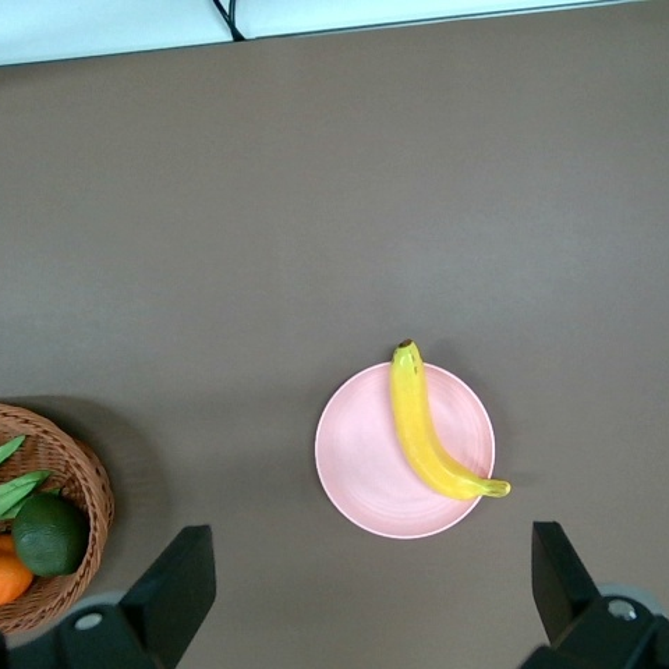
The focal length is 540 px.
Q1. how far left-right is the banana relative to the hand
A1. Right 33mm.

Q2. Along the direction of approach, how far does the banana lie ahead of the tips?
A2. 416mm.

